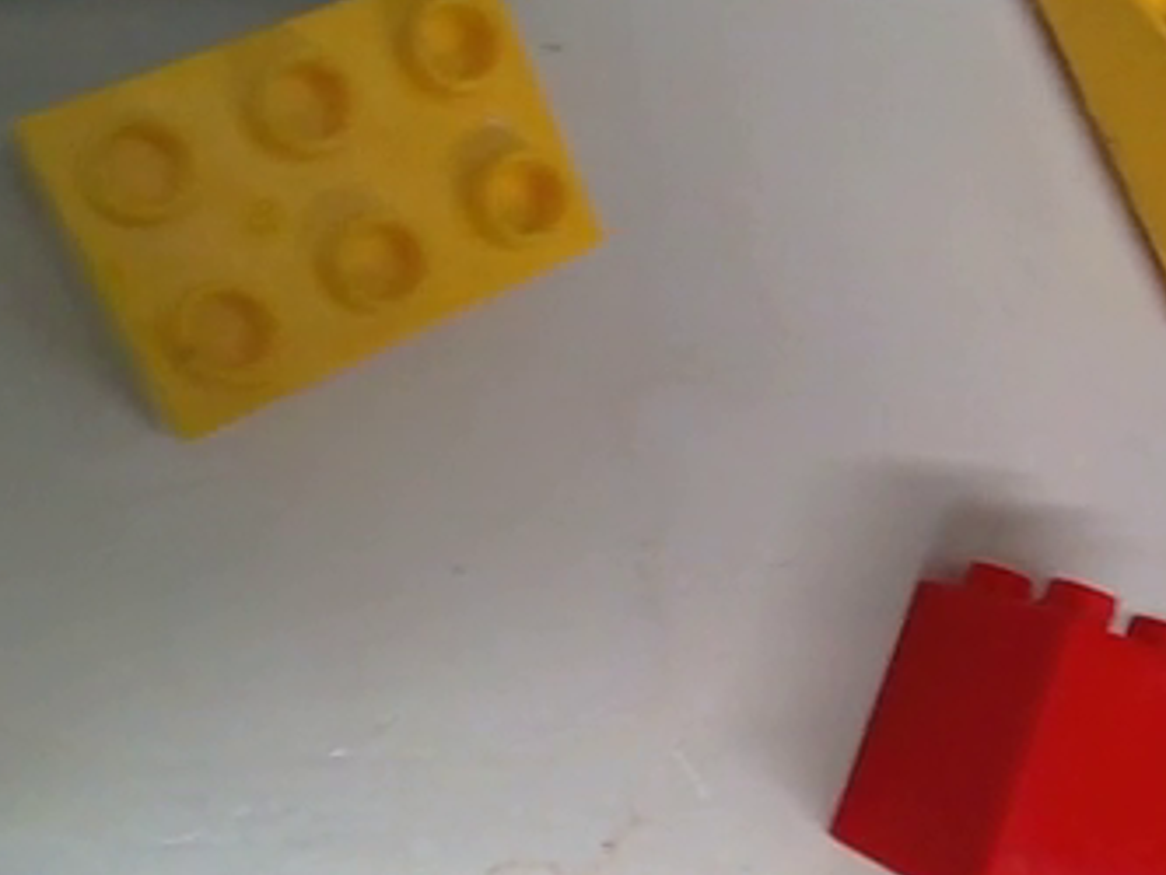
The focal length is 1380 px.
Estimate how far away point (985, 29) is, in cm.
19.1
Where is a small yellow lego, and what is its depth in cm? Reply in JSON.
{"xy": [281, 201], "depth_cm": 13.0}
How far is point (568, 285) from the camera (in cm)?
16.5
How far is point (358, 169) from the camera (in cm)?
13.3
